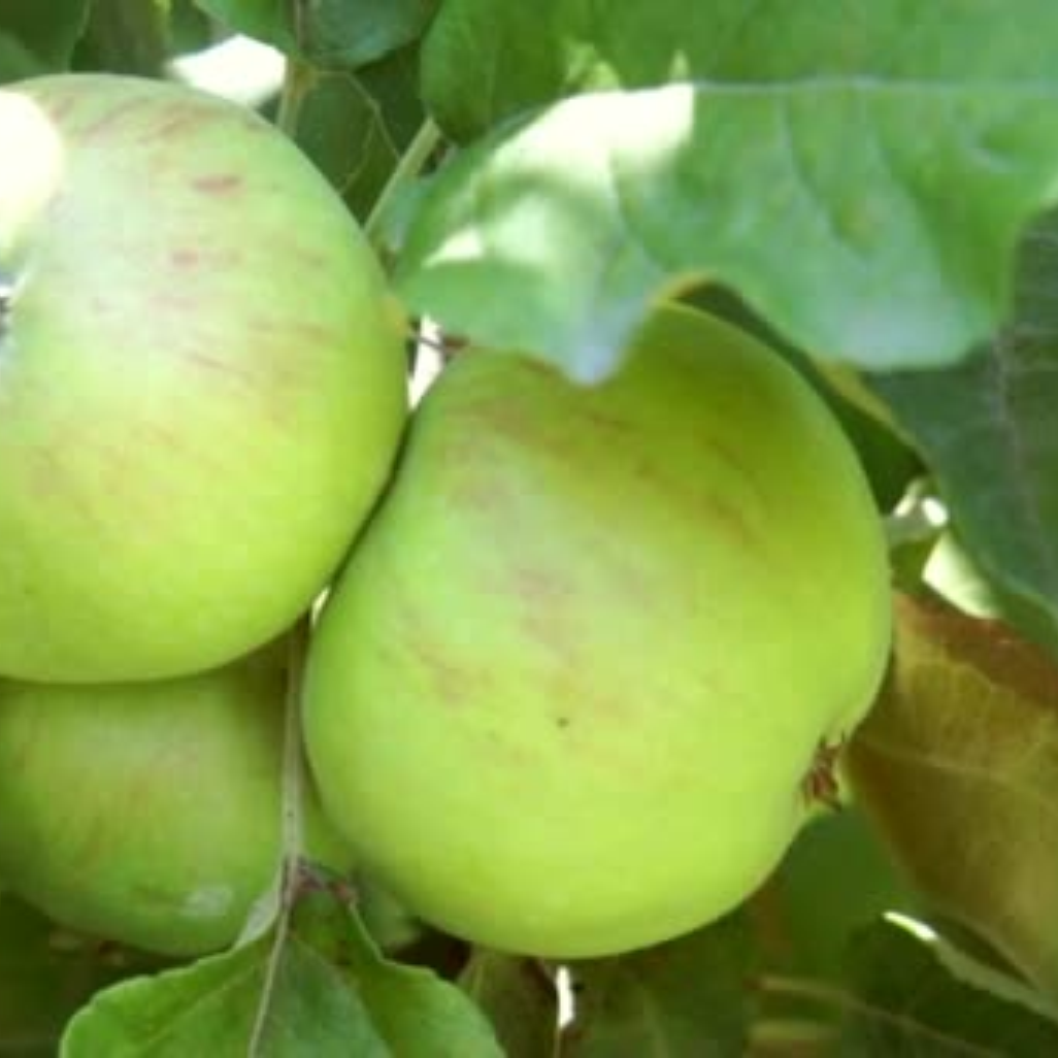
[request] From the camera, how far is the spot at column 323, row 703? Use cm. Format: JSON
[reply] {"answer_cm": 48.4}
[request] Can you tell how far the cluster of apples is from the camera? Use cm. Format: JSON
[reply] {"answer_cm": 46.1}
[request] How far is the apple stem at column 403, row 174 from where the picture was taken? Use cm. Format: JSON
[reply] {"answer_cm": 49.6}
[request] Report the depth value at the spot at column 369, row 26. Use cm. Format: JSON
[reply] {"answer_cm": 52.0}
[request] what's the real distance the green apple at column 598, row 641 to the spot at column 20, row 159
Use cm. Format: JSON
[reply] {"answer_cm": 8.5}
